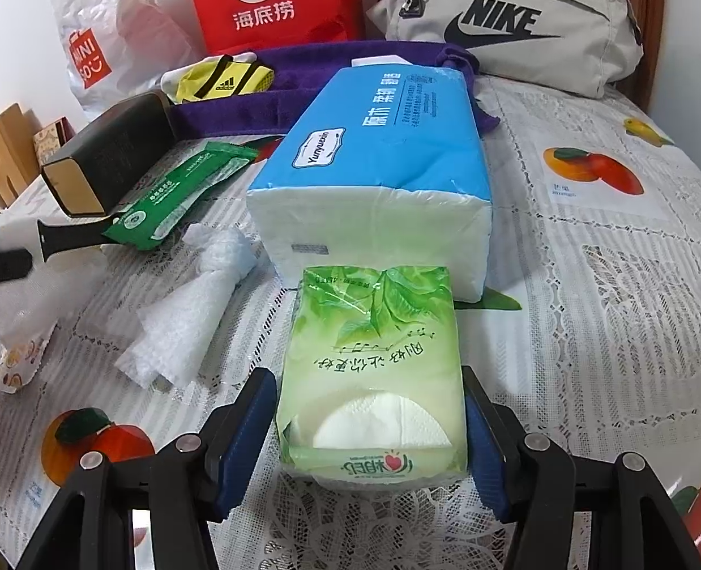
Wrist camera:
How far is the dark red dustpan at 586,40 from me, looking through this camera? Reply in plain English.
I can't tell, because I don't see any dark red dustpan.
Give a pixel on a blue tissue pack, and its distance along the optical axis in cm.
383,165, 11.3 centimeters
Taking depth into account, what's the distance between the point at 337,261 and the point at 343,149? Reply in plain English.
The point at 337,261 and the point at 343,149 are 4.3 centimeters apart.
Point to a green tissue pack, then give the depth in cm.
374,359, 10.2 centimeters
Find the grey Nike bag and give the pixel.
513,24
